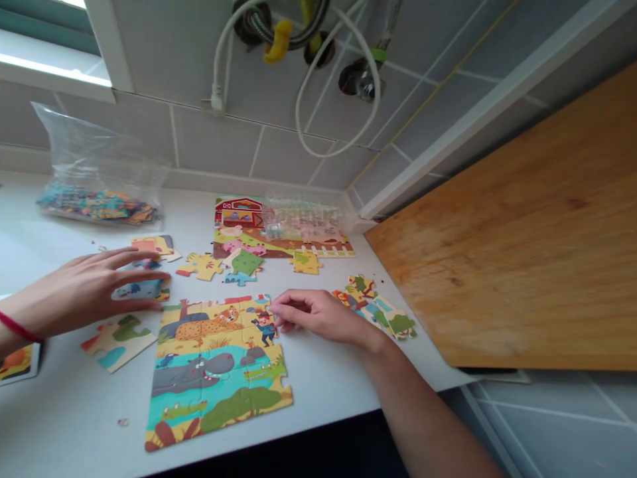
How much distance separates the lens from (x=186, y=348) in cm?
24.8

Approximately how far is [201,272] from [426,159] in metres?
0.46

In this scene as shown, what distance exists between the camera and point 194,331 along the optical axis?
0.26 meters

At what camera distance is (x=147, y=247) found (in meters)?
0.30

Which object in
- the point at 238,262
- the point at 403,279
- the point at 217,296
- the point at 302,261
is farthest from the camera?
the point at 403,279

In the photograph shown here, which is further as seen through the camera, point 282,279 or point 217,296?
point 282,279

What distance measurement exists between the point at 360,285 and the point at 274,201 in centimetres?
30.3

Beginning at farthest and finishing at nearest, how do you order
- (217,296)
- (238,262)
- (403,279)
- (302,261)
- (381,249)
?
(381,249)
(403,279)
(302,261)
(238,262)
(217,296)

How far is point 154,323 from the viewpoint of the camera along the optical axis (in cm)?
24.9

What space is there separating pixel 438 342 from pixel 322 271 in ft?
0.83

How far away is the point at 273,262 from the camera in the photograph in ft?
1.28

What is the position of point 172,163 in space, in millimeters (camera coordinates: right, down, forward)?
(-296, -204, 368)

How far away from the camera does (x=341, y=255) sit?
48.5cm

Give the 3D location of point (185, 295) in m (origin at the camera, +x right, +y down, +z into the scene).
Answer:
(-0.201, 0.114, 0.289)

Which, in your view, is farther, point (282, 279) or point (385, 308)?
point (385, 308)

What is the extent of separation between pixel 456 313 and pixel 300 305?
0.27 m

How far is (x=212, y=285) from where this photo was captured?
317 mm

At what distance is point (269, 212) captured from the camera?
46.0cm

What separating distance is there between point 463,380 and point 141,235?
62.7 cm

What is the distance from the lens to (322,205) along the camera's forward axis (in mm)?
437

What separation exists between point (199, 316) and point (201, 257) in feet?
0.41

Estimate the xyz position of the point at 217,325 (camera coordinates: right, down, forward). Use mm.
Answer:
(-144, 163, 280)
